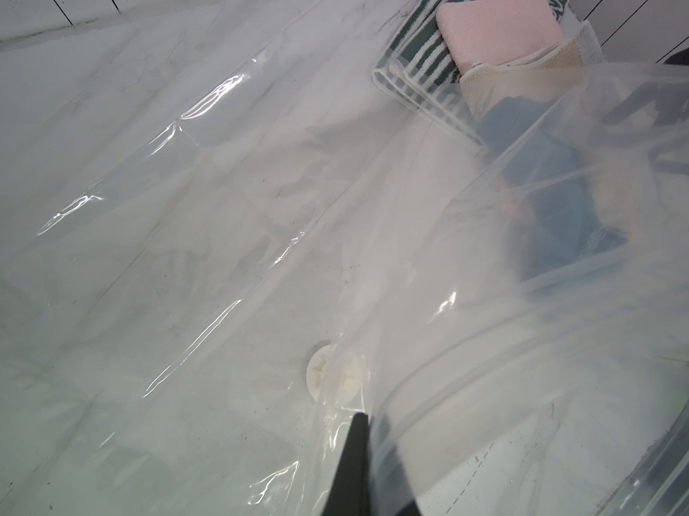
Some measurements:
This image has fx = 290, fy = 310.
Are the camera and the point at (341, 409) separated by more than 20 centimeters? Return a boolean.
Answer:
true
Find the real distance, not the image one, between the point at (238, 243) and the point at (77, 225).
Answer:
Just about 14.1 centimeters.
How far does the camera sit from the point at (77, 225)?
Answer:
27.4 centimeters from the camera.
